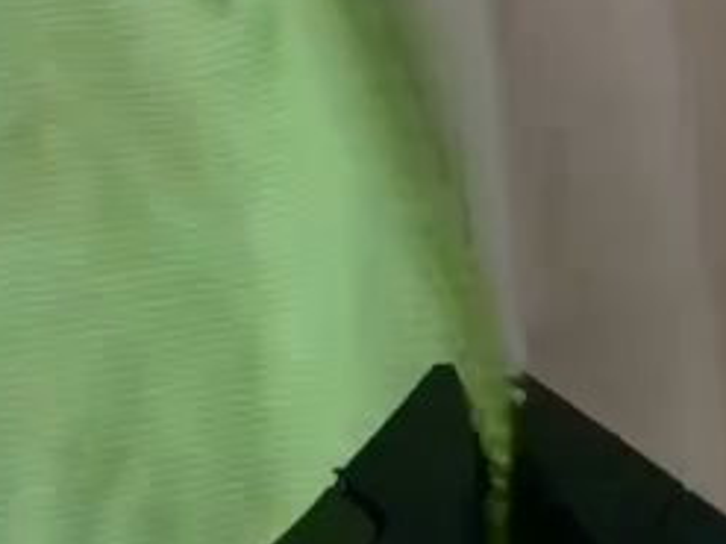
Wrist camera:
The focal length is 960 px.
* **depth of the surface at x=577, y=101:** 210 mm
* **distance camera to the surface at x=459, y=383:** 101 mm
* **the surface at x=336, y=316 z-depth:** 191 mm
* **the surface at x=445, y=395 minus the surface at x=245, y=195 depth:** -97 mm
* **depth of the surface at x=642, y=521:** 68 mm
